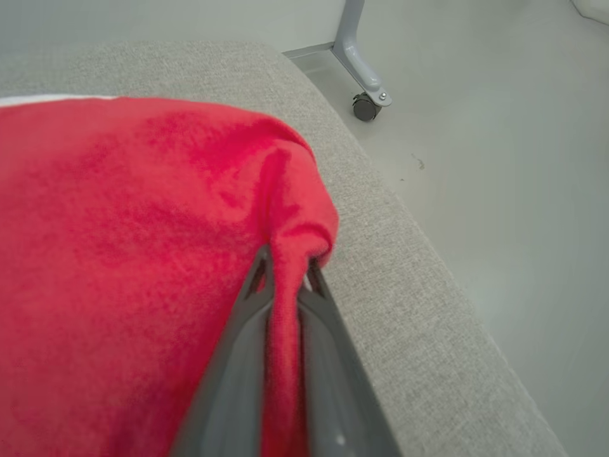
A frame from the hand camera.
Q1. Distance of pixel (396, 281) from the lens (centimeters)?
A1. 18cm.

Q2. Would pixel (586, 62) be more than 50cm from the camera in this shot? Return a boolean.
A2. True

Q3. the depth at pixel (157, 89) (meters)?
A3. 0.19m.

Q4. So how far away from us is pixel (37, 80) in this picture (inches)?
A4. 7in.

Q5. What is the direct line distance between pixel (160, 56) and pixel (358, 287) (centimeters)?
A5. 21cm.

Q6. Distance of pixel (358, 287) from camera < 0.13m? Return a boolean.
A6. False

